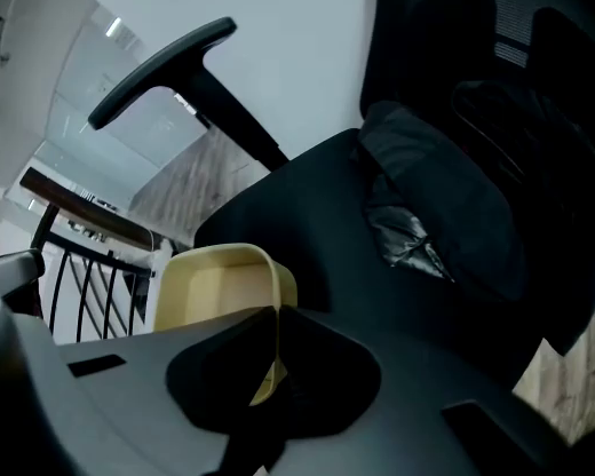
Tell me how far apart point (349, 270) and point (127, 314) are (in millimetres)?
1556

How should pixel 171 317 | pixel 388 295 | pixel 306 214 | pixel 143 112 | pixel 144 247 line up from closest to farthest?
pixel 171 317 → pixel 388 295 → pixel 306 214 → pixel 144 247 → pixel 143 112

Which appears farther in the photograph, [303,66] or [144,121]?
[144,121]

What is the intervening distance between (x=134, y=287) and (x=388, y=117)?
164.4 centimetres

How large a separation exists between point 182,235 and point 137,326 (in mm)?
870

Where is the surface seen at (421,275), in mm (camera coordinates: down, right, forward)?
(48, 156, 196)

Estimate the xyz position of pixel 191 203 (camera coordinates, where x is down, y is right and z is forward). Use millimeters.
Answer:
(-331, -1029, 1476)

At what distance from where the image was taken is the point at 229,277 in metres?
0.17

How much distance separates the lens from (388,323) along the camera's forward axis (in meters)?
0.19

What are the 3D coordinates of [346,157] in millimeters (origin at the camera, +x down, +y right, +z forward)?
(-145, 91, 293)

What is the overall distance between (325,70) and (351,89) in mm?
91

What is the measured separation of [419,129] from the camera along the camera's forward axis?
0.624ft

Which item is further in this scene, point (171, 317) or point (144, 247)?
point (144, 247)

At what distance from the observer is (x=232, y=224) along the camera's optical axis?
30.1 cm

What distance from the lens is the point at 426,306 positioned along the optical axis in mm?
184

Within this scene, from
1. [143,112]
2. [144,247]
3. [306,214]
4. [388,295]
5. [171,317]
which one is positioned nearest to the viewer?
[171,317]

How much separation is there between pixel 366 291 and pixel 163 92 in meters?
2.90

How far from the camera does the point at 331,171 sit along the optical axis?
28.9cm

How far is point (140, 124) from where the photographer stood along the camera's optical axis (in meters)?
1.61

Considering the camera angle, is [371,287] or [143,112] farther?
[143,112]

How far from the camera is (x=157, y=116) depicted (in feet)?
5.33

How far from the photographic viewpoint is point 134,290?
0.95 m

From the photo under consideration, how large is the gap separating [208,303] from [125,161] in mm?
3809
